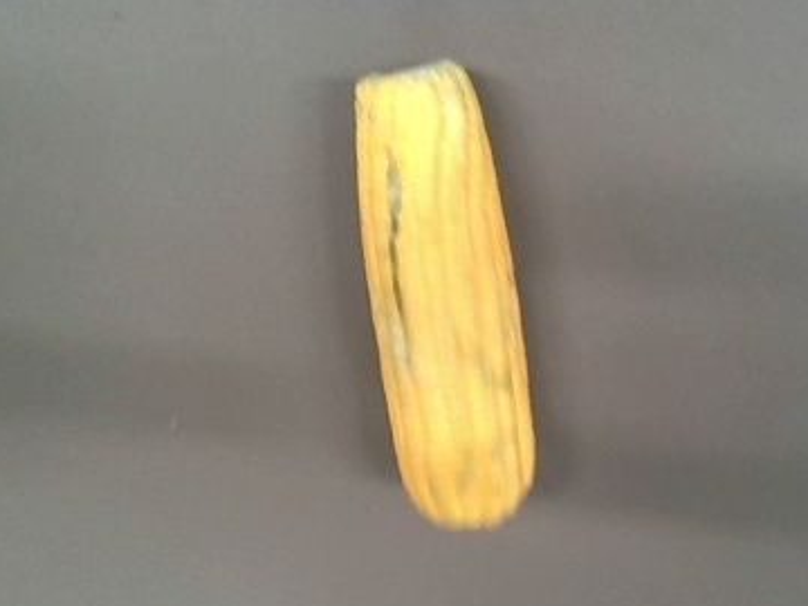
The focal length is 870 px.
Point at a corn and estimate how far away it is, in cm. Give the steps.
Position in the image: (445, 295)
Endpoints: (406, 69), (481, 528)
Apparent size = sqrt((481 - 406)**2 + (528 - 69)**2) = 465 px
True size ~ 15.4 cm
Depth = focal length * true size / apparent size = 870 * 15.4 / 465 = 28.8 cm
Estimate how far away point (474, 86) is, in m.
0.289
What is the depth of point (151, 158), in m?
0.300
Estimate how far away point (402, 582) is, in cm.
36.5
